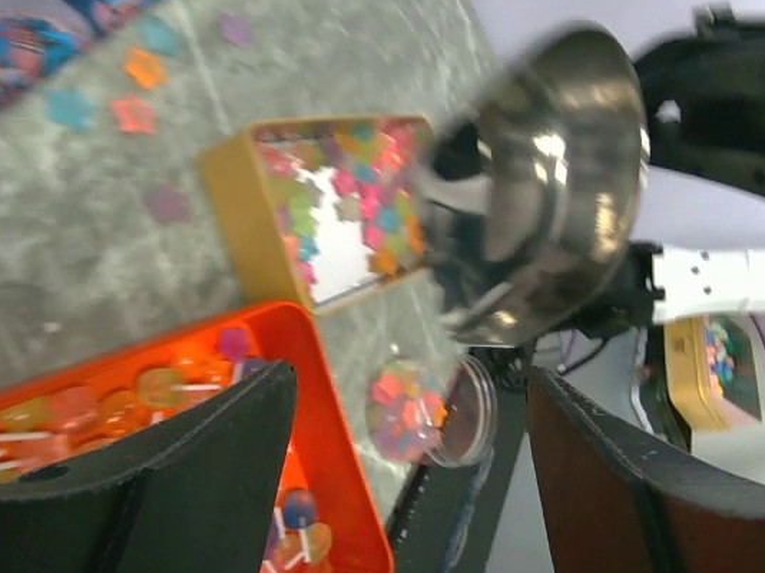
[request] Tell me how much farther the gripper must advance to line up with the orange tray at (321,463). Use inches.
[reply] 2.5 in
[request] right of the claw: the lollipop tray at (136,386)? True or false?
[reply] false
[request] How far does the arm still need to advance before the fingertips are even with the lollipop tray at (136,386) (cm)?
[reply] 6.5 cm
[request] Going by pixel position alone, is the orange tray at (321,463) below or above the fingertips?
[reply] below
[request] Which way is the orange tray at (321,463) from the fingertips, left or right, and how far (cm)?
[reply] left: 6.2 cm
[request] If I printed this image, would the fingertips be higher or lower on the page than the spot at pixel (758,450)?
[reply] higher
